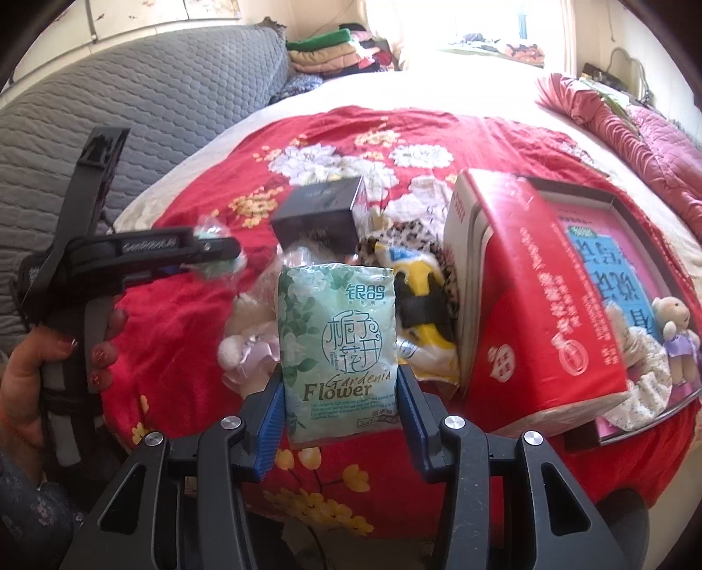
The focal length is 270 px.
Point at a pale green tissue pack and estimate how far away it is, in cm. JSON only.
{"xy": [338, 338], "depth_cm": 10.4}
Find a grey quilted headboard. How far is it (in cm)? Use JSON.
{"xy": [154, 110], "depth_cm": 51.6}
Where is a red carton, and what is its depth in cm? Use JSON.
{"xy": [540, 298], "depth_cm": 10.1}
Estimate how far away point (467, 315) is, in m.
0.154
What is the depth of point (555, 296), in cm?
10.0
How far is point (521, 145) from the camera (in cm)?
37.1
